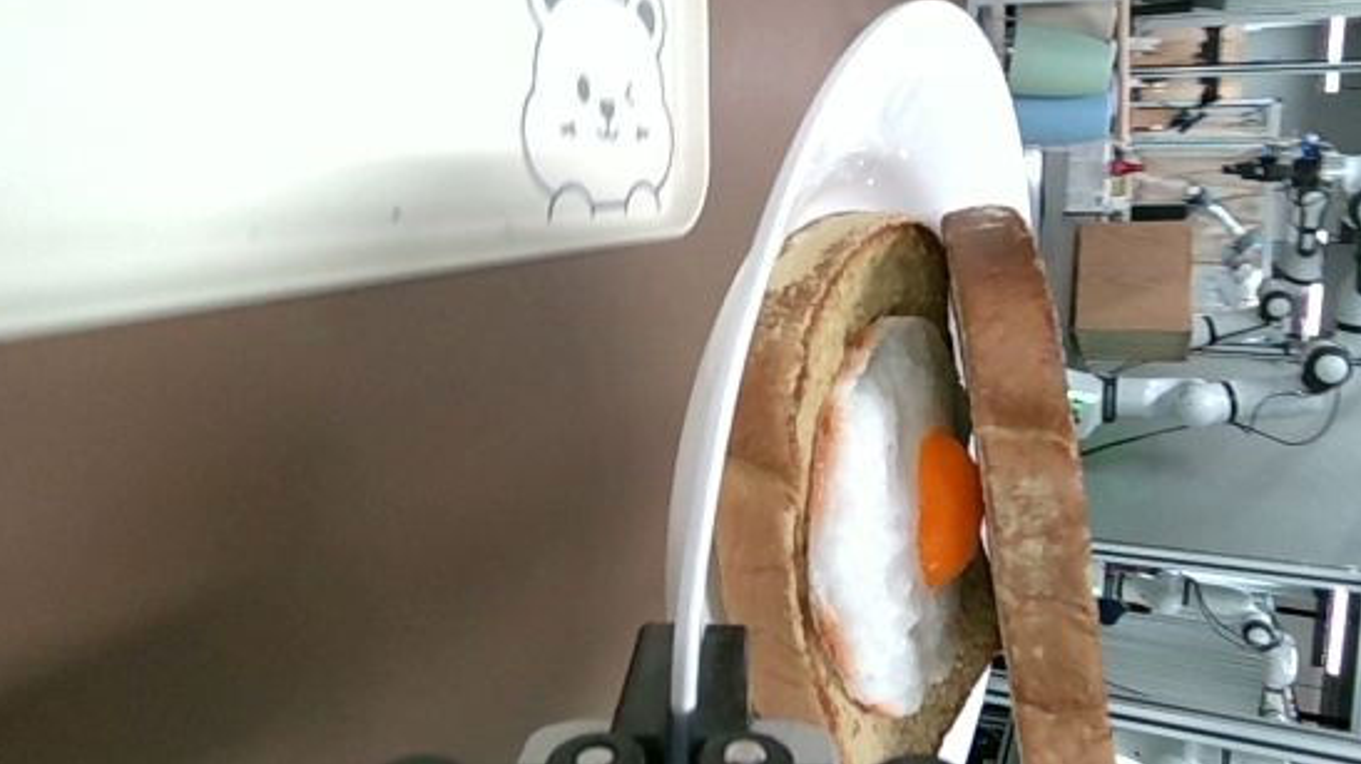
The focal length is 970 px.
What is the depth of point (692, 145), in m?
0.453
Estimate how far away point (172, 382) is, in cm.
21.8
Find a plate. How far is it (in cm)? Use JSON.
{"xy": [911, 133], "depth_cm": 22.8}
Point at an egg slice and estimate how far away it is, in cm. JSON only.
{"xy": [896, 486], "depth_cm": 19.8}
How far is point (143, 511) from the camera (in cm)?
21.3
